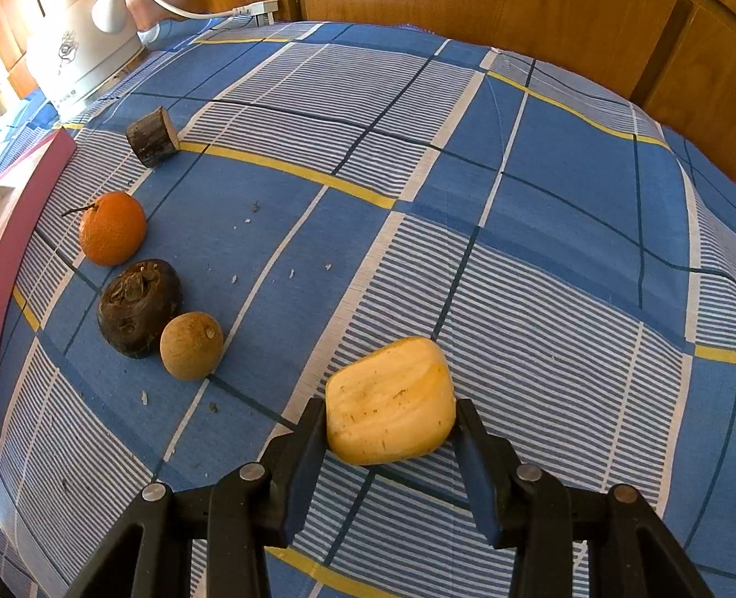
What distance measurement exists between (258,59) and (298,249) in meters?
0.221

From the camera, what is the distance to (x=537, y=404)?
4.64 inches

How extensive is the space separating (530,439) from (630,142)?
0.749ft

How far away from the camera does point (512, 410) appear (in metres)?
0.118

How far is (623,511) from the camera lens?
51 mm

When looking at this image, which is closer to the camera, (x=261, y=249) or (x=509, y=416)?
(x=509, y=416)

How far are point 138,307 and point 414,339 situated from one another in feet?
0.374

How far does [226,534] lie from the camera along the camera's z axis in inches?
2.11

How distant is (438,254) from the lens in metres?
0.147

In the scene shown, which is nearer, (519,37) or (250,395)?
(250,395)

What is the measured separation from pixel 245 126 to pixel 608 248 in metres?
0.229

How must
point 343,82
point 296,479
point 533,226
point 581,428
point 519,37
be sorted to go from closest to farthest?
1. point 296,479
2. point 581,428
3. point 533,226
4. point 343,82
5. point 519,37

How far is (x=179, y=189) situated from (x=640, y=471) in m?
0.285

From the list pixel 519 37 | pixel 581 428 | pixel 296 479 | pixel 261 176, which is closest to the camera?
pixel 296 479

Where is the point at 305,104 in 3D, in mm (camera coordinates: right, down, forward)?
(-43, -130, 198)

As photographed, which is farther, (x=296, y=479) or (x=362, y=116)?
(x=362, y=116)

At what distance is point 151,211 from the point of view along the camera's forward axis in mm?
168

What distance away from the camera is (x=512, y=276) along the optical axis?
141 mm

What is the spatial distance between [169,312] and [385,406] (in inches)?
3.87

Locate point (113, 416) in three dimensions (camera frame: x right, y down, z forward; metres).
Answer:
(-0.122, 0.053, 0.120)

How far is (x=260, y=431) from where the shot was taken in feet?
0.390

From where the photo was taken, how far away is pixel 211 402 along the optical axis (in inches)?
4.88

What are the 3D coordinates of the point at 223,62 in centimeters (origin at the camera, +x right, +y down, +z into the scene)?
(-14.0, -22.4, 24.2)
